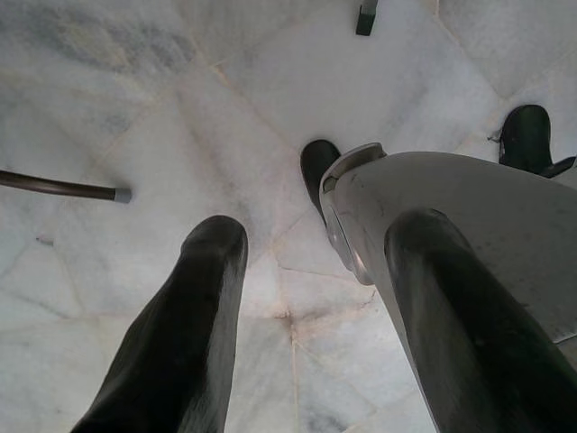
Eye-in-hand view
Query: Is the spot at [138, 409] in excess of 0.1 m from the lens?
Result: no
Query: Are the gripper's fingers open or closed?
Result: Spread open
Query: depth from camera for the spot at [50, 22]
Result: 0.539 m
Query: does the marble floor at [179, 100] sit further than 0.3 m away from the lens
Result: yes
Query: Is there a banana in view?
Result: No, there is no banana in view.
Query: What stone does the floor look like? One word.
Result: Marble
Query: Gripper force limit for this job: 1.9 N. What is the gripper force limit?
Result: 1.9 N
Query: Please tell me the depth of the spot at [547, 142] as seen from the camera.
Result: 0.558 m
